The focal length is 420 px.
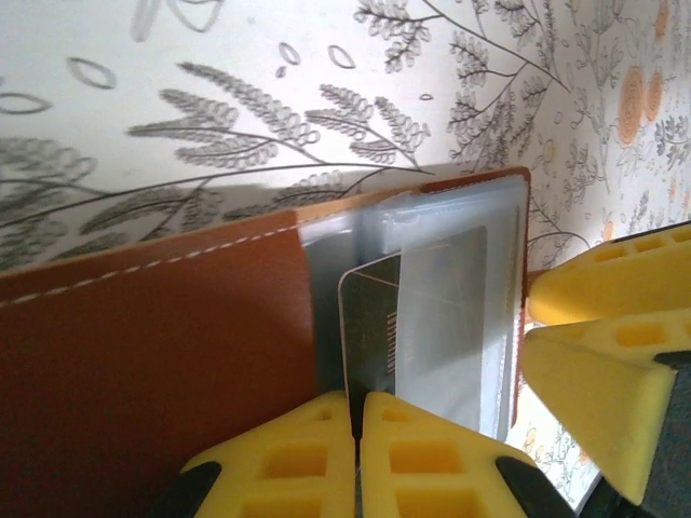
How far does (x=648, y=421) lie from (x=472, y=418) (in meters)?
0.051

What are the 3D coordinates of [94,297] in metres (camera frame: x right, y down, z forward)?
(-0.035, 0.005, 0.057)

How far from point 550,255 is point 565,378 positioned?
0.284 ft

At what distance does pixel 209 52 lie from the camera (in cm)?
7.0

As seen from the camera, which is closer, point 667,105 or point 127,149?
point 127,149

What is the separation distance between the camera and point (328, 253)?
85 mm

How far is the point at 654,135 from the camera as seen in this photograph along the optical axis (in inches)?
10.06

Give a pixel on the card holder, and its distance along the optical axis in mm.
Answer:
(162,357), 64 mm

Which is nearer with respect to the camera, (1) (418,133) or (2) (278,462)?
(2) (278,462)

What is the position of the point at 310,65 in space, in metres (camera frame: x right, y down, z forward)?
(-0.008, -0.039, 0.083)

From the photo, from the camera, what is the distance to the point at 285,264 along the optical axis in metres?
0.077

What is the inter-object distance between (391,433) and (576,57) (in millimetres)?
165

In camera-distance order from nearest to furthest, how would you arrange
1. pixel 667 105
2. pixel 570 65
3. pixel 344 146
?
pixel 344 146 < pixel 570 65 < pixel 667 105

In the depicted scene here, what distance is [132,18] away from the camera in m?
0.061

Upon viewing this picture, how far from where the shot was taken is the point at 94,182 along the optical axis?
2.43 inches

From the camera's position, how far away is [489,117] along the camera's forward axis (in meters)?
0.130

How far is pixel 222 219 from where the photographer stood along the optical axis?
0.251ft

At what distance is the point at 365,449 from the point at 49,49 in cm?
7.3
